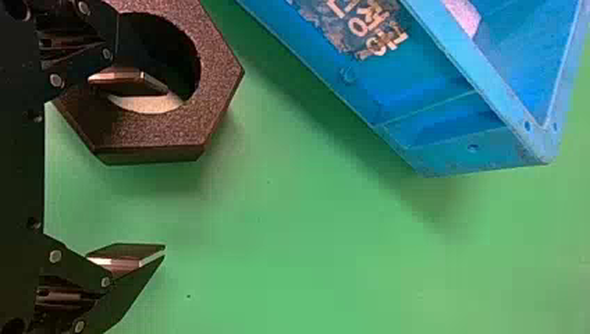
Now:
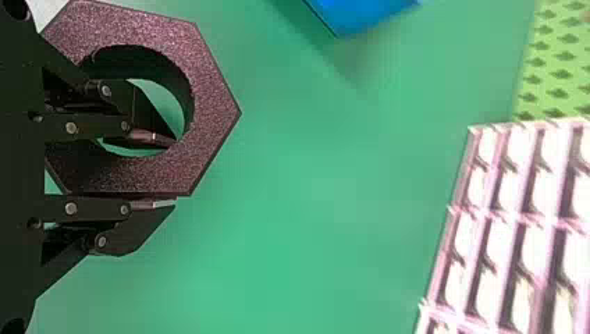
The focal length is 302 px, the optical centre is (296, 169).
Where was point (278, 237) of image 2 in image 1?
out of view
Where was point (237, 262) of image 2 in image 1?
out of view
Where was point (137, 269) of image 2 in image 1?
out of view
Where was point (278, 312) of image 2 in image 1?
out of view
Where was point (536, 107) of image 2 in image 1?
out of view
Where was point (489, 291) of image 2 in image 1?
out of view
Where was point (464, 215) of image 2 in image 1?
out of view
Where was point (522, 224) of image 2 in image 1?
out of view
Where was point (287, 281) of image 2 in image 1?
out of view
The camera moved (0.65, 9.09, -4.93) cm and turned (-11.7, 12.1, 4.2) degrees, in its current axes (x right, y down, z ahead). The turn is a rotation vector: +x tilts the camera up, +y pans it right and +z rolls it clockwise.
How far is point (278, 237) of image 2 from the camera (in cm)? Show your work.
Same point in image 1: out of view, so can't triangulate
Depth by eye ≈ 30.3 cm
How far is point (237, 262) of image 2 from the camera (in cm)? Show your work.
Same point in image 1: out of view, so can't triangulate
Depth by eye ≈ 27.6 cm
